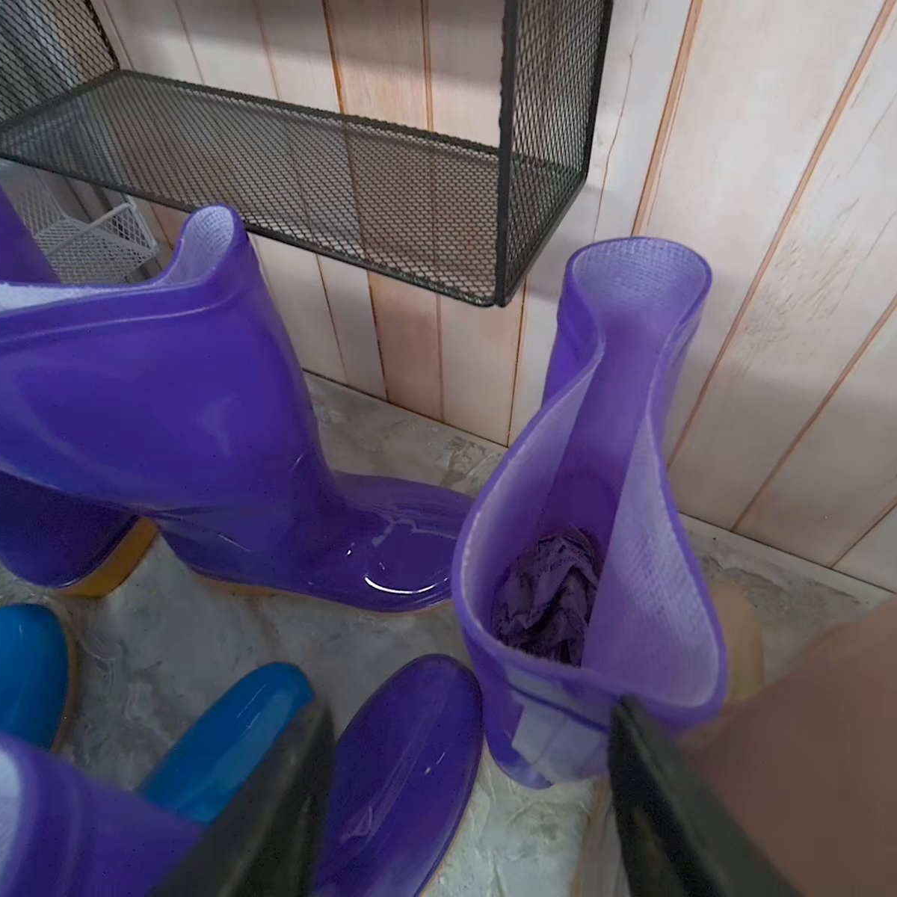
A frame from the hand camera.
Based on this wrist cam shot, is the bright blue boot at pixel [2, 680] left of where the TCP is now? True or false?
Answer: true
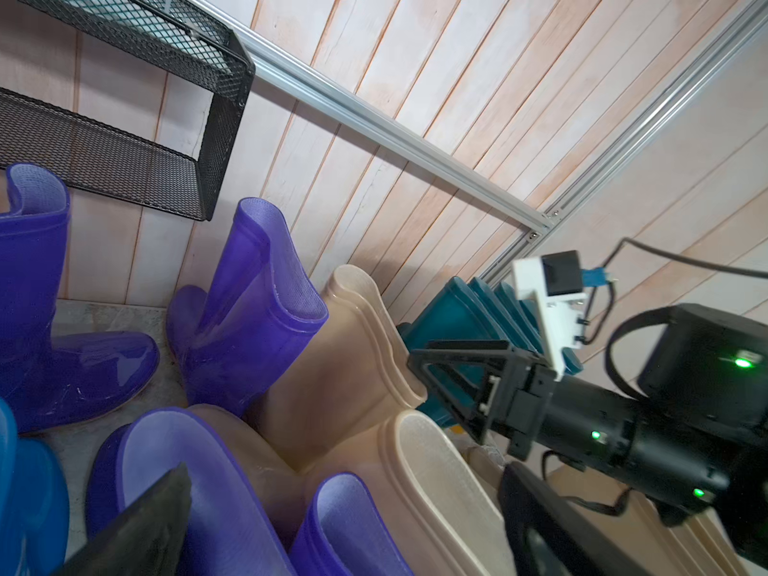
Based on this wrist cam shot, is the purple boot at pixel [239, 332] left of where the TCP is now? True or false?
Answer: true
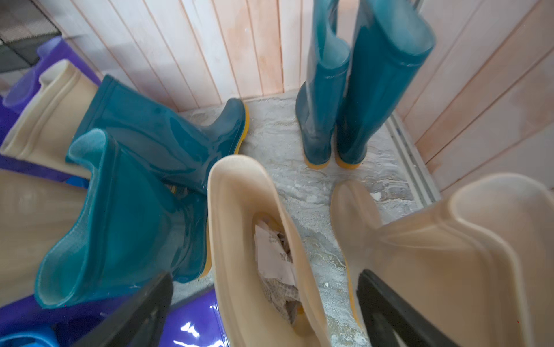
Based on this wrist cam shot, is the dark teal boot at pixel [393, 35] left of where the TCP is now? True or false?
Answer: false
